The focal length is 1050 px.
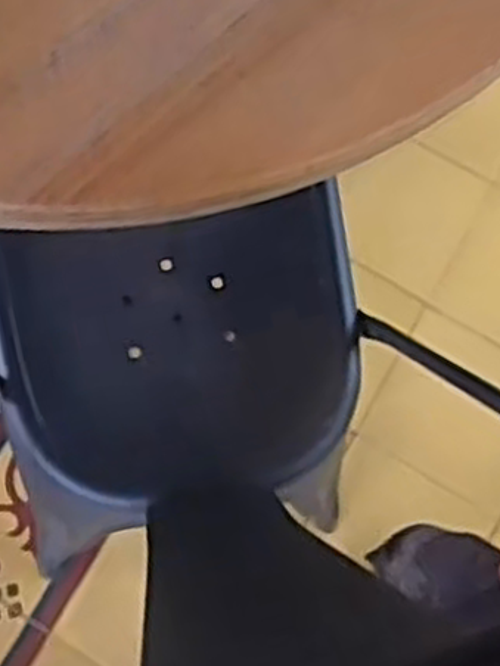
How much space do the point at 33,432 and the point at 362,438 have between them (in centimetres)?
58.8

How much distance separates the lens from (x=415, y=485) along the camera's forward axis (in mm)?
1401

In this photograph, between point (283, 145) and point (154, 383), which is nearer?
point (283, 145)

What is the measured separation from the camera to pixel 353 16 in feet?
2.307

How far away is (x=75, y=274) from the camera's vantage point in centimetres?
95.3

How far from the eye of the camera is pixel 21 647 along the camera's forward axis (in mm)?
1295

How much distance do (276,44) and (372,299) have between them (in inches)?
31.10

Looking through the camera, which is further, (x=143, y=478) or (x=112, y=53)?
(x=143, y=478)

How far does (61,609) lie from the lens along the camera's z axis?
1.303 meters

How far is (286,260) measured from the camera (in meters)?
0.983

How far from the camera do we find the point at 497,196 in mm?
1472

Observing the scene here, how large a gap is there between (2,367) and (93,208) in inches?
12.66

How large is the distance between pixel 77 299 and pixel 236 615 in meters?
0.302

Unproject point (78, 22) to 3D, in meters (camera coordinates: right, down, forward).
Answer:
(-0.113, -0.205, 0.671)

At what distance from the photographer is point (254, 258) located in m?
0.985

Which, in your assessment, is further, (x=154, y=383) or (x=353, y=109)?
(x=154, y=383)

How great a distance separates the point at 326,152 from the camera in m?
0.691

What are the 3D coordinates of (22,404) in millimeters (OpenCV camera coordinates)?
(-200, 62, 926)

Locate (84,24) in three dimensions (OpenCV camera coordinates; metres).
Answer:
(-0.109, -0.204, 0.671)

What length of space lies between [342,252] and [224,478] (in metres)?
0.233

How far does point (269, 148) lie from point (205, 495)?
1.228 ft
